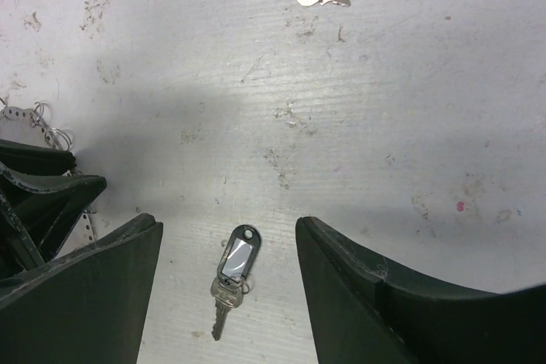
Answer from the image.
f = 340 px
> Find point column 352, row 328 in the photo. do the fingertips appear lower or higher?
Higher.
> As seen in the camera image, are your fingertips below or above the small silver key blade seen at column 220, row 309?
Above.
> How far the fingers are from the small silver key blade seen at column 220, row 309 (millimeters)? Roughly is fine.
Roughly 131 mm.
